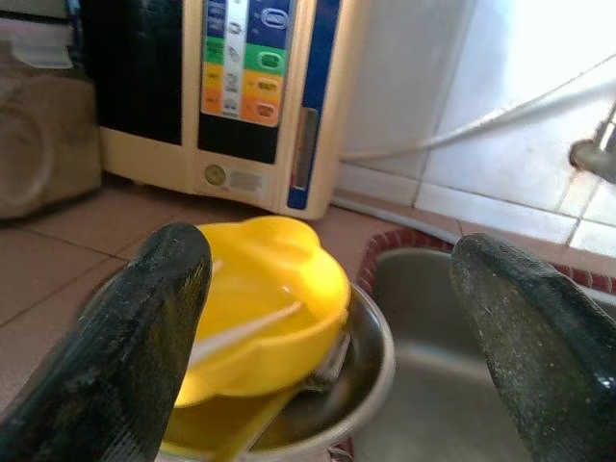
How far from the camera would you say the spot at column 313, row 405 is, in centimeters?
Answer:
That's 19.6cm.
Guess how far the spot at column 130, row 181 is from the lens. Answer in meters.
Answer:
I'd say 0.412m.
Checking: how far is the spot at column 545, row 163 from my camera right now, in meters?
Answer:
The camera is 0.449m from the spot at column 545, row 163.
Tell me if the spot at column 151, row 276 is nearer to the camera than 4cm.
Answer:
no
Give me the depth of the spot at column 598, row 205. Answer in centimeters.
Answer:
I'd estimate 45.5cm.
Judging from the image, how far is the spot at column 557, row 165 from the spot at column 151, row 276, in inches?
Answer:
~19.6in
